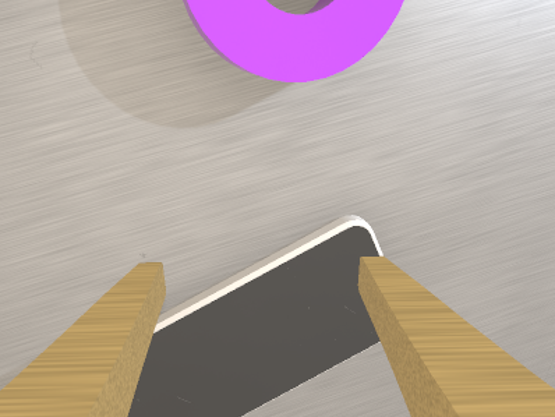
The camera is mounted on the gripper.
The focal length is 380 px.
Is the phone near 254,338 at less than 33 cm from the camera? yes
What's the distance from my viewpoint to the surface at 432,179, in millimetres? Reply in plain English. The range from the camera to the surface at 432,179 is 170 mm.
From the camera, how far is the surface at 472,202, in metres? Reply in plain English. The distance between the lens and the surface at 472,202 is 0.180 m.
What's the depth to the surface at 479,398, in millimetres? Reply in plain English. The surface at 479,398 sits 66 mm from the camera.
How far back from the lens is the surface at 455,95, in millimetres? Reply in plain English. The camera is separated from the surface at 455,95 by 157 mm.
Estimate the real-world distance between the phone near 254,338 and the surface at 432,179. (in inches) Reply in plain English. Measured point to point, the phone near 254,338 and the surface at 432,179 are 4.1 in apart.
